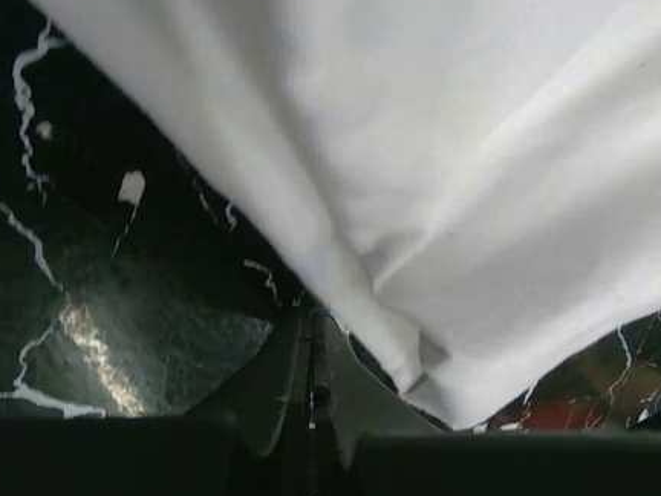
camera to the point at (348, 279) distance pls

130 mm

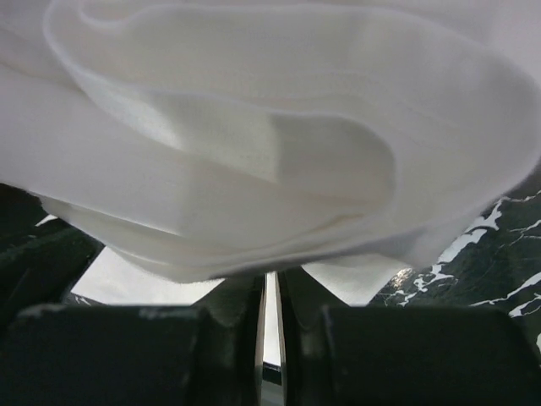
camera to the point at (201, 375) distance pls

48 mm

